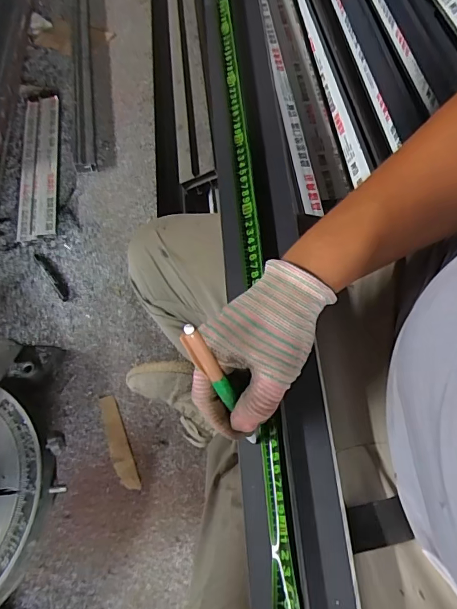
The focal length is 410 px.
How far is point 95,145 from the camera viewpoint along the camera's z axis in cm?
99.6

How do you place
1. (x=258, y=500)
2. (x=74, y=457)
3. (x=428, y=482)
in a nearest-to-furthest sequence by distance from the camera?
(x=428, y=482) < (x=258, y=500) < (x=74, y=457)

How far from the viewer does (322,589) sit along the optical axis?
29.6 centimetres

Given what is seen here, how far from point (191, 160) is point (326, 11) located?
0.583 meters

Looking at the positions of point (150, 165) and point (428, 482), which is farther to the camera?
point (150, 165)

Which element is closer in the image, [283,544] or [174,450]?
[283,544]

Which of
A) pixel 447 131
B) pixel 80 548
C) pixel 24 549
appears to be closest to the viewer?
pixel 447 131

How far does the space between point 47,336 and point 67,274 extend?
13.7 centimetres

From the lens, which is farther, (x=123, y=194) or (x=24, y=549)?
(x=123, y=194)

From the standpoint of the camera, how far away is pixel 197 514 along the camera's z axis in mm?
619

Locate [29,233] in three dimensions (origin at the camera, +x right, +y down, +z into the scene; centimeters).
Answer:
(-41.2, -14.7, 85.2)

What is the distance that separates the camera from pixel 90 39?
4.094 ft

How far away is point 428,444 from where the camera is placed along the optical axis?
0.793 feet

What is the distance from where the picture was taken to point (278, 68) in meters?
0.885

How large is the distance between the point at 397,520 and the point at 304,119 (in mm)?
749

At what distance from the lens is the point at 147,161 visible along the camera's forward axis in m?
0.973

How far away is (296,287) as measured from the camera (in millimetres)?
304

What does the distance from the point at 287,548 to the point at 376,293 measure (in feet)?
0.737

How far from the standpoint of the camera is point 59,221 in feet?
2.915

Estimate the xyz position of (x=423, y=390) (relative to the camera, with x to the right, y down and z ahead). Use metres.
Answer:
(0.120, 0.053, 0.253)

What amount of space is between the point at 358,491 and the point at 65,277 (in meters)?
0.687

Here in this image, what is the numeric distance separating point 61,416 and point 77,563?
22.1 cm

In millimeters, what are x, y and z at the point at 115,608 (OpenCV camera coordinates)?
(-156, 420, 567)
